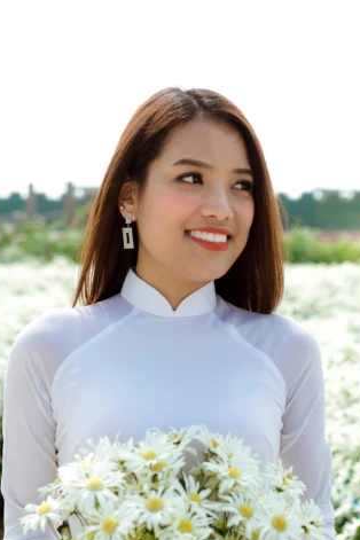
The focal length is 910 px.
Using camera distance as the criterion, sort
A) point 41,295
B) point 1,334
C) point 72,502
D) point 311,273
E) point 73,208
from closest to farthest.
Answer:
point 72,502 → point 1,334 → point 41,295 → point 311,273 → point 73,208

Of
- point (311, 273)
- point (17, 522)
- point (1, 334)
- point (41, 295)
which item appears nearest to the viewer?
point (17, 522)

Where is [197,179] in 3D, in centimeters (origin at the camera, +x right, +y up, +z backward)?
(3, 18, -178)

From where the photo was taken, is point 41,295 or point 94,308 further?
point 41,295

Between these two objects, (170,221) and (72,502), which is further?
(170,221)

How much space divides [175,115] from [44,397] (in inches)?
23.9

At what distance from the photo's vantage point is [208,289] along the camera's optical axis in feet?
6.24

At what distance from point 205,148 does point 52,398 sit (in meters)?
0.56

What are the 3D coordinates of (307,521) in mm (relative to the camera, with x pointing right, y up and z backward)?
(197, -386, -1377)

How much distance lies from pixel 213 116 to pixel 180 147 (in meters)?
0.10

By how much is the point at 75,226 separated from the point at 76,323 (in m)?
19.7

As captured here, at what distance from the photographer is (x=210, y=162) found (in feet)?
5.79

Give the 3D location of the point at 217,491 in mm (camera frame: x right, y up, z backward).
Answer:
(59, -350, -1419)

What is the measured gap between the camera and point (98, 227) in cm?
199

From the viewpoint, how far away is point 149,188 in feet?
5.96

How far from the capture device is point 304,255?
1876 cm

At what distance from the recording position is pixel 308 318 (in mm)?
8936

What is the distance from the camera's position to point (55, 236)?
1984cm

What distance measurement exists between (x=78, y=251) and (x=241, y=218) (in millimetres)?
558

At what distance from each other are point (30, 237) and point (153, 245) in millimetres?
17331

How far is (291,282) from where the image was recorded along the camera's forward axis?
10814 millimetres

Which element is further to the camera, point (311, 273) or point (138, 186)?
point (311, 273)

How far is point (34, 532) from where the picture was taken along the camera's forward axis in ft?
5.55
